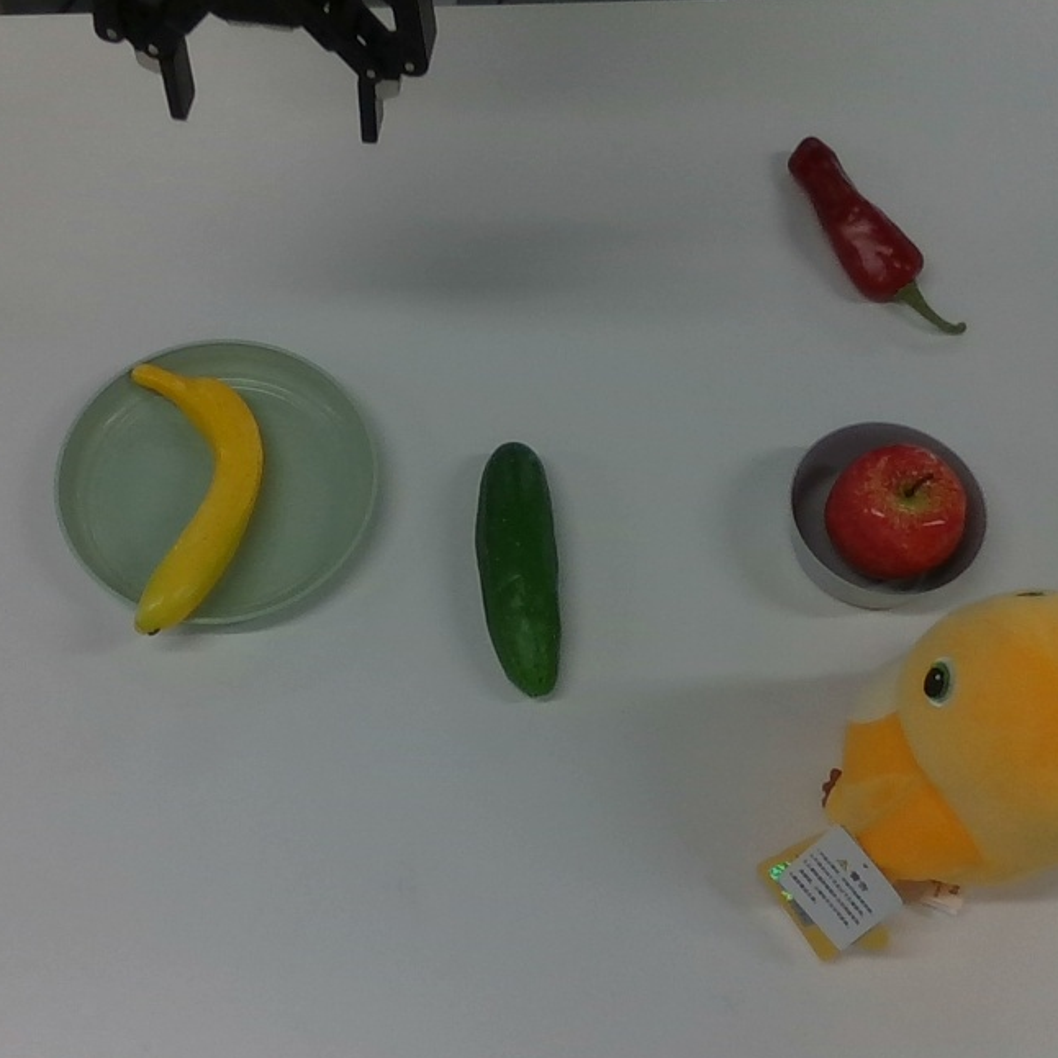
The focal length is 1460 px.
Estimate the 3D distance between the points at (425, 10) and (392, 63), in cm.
2.7
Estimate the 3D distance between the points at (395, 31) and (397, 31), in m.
0.001
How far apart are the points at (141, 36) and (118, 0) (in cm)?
2.3
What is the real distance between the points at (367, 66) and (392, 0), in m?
0.04
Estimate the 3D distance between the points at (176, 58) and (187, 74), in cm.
2.2
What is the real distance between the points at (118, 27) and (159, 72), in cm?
3.2
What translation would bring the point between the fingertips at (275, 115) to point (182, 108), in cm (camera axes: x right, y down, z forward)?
-4.4, -0.2, -0.5
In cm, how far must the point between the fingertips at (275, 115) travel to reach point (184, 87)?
4.5
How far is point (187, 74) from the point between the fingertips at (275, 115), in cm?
4.6
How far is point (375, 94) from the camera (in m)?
0.67
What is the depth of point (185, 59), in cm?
69.0
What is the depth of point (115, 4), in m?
0.64
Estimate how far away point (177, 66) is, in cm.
68.0
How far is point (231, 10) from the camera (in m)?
0.64
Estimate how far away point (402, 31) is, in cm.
63.4
